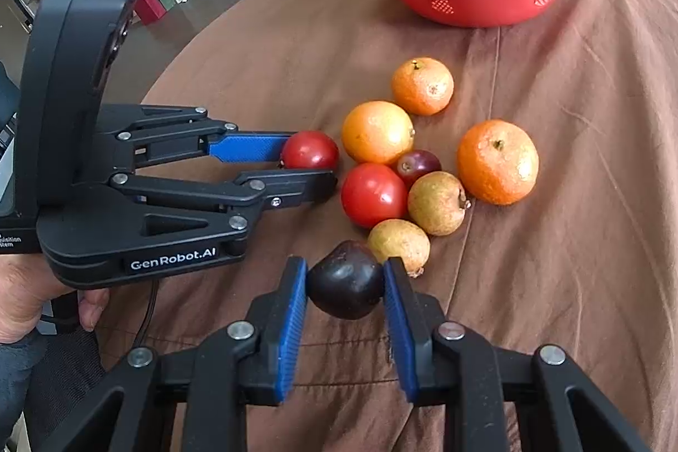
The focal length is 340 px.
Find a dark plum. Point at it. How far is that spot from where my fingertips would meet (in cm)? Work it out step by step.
Where the fingertips would meet: at (347, 275), depth ≈ 12.9 cm
Dark plum: at (345, 285), depth ≈ 10.8 cm
Forward = object depth - fingertip depth = 10.8 - 12.9 = -2.1 cm
Right of the fingertips ≈ -0.1 cm
Down from the fingertips ≈ -0.3 cm
Distance = √(forward² + right² + down²) = √((-2.1)² + (-0.1)² + (-0.3)²) = 2.1 cm
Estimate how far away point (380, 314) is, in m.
0.14
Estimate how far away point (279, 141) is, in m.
0.20
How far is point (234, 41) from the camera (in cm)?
36.1
